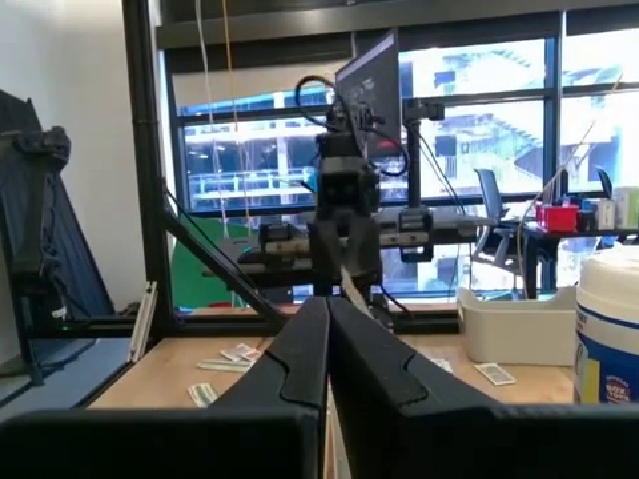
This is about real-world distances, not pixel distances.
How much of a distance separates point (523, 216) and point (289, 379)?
9.354 feet

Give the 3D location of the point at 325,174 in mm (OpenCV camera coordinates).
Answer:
(5, -67, 448)

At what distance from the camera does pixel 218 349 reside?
2.377 ft

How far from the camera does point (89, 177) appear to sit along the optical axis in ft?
10.394

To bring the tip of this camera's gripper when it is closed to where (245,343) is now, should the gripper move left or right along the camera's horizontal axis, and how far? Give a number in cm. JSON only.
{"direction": "left", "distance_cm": 13.2}

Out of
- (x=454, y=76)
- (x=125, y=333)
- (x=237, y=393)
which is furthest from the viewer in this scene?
(x=454, y=76)

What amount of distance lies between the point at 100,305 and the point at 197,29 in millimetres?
2341

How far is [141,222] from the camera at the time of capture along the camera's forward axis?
767 millimetres

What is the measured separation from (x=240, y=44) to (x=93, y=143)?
1414 millimetres

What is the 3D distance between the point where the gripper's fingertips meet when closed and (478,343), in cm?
59.1

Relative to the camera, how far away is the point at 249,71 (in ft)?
11.568

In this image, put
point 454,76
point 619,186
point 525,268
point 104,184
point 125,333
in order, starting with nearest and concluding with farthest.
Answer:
point 125,333 < point 619,186 < point 525,268 < point 104,184 < point 454,76

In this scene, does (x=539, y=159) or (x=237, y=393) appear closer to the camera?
(x=237, y=393)

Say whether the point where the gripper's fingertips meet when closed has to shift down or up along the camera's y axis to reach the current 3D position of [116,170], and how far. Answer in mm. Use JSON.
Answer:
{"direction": "up", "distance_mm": 539}

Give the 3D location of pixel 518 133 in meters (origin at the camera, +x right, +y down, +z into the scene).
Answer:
(1.580, -0.845, 3.545)

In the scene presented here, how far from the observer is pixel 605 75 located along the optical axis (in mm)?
3456

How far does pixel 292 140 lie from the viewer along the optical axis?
3546 millimetres

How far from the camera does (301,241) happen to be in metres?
0.453

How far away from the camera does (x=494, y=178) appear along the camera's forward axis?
11.272ft

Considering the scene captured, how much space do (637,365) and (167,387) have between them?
0.528m

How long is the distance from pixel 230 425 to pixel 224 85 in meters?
3.821

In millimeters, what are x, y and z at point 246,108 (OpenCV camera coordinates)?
(-606, -1086, 3550)

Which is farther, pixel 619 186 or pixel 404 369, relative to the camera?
pixel 619 186

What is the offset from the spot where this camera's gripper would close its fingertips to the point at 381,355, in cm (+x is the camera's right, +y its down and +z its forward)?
(0.7, 0.1, -3.6)

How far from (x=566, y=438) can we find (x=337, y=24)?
12.366 ft

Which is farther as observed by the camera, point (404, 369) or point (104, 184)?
point (104, 184)

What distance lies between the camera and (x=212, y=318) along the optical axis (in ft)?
2.716
